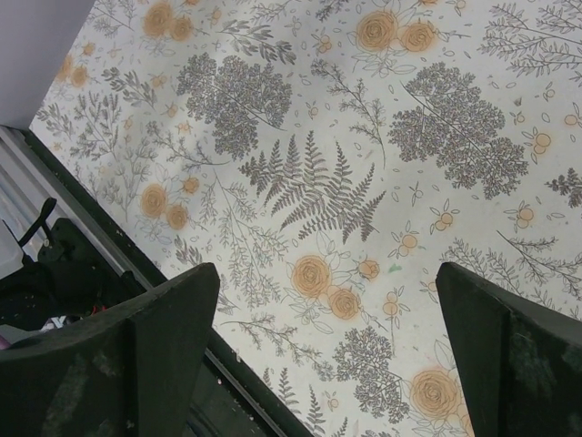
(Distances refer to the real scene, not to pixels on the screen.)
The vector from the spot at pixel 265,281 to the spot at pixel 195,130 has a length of 7.4 in.
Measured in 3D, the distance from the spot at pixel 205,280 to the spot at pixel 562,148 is 11.4 in.
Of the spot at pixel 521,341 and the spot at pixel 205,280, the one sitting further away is the spot at pixel 205,280.
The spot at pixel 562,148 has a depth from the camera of 11.2 in.
